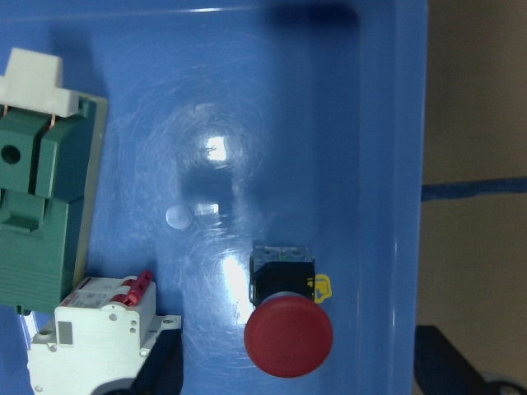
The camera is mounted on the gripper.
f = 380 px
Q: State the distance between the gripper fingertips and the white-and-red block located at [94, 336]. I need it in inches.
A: Approximately 4.1 inches
